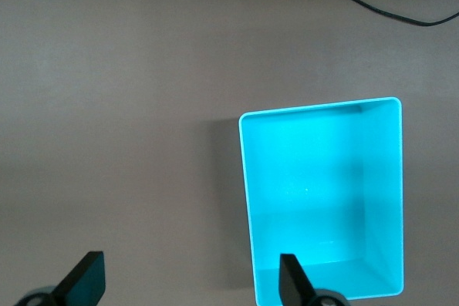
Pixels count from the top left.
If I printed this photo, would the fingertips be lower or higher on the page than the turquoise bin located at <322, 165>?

In the photo, the fingertips appear lower than the turquoise bin located at <322, 165>.

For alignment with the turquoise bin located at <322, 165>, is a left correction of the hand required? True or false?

False

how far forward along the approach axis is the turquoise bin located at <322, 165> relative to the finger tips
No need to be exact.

The turquoise bin located at <322, 165> is 37 cm ahead.

